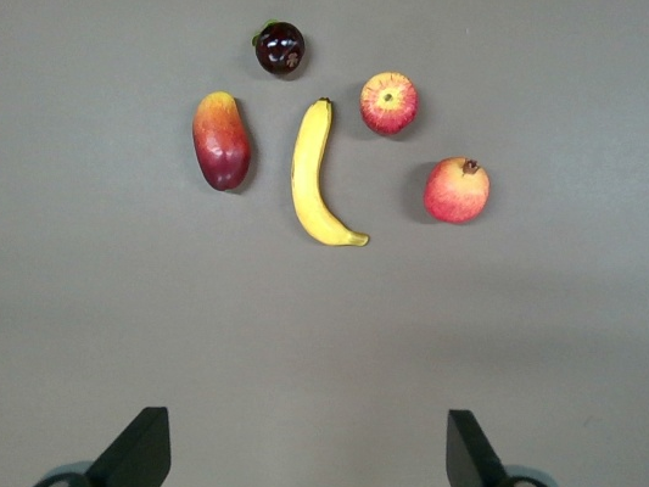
Depth reading at the spot at column 328, row 231 (cm)? Roughly is fine. Just the number.
60
What distance separates the spot at column 281, row 45 from the camera (cm)? Roughly is fine. Just the number.
57
Where along the depth axis is the spot at column 325, row 227, counting from the camera (cm)? Roughly is fine. Just the number.
60
Find the depth of the spot at column 507, row 96. (Unit: cm) Roughly is fine. Just the number.
60
Tell me the distance between the spot at column 619, row 124 and the spot at column 281, row 45. (Unit: cm) Roughly is fine. Just the number.
43
What's the distance from my viewpoint to the spot at column 207, row 17 (cm)? Roughly is fine. Just the number.
62
